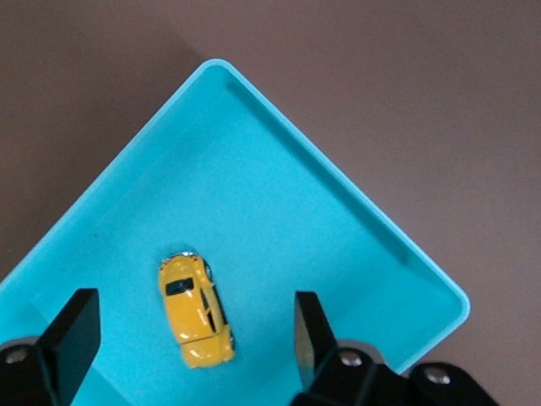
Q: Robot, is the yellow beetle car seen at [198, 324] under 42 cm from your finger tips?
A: yes
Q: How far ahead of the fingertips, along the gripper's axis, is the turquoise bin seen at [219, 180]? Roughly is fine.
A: 9 in
